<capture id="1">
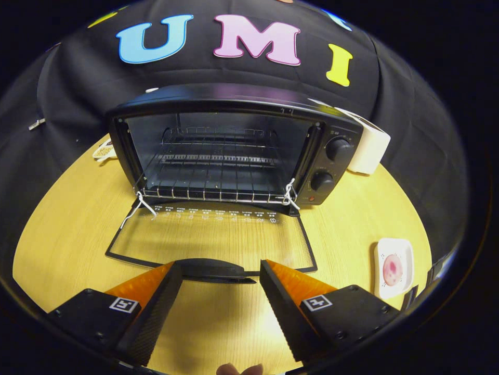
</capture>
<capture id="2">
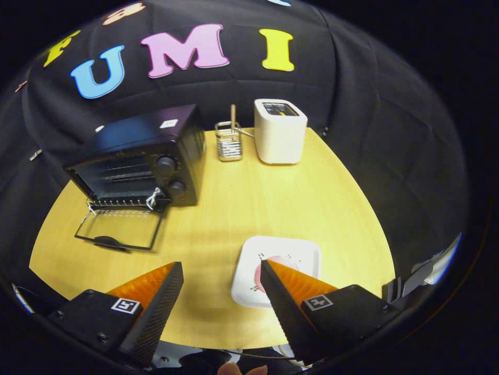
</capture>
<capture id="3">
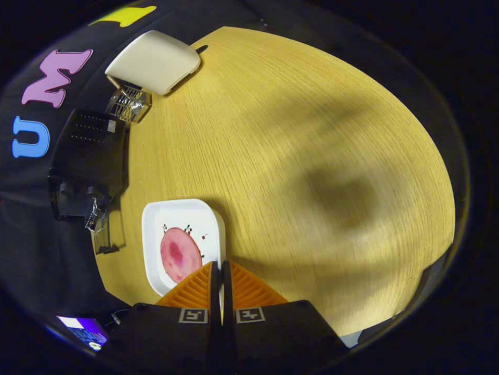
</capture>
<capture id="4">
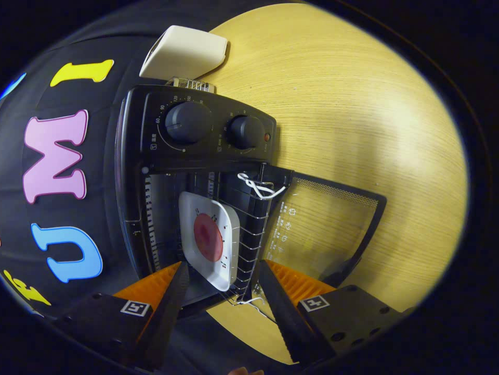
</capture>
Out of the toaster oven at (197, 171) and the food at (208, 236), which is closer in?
The toaster oven
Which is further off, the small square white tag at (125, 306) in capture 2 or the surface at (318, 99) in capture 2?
The surface at (318, 99) in capture 2
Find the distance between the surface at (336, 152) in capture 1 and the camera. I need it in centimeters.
Around 20.4 cm
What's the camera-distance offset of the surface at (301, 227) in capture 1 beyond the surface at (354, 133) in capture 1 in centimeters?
Around 8.9 cm
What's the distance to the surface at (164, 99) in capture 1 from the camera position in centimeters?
Around 14.7 cm
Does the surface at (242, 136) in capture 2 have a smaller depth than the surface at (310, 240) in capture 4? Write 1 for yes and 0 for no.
0
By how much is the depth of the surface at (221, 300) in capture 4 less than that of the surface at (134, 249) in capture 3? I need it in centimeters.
4.0 cm
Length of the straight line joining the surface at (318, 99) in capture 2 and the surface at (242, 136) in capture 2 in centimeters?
Around 54.5 cm
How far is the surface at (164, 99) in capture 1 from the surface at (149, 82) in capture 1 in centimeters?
Around 60.6 cm
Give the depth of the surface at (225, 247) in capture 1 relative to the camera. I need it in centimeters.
Around 23.4 cm
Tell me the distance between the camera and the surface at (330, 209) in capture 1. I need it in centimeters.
Around 32.4 cm
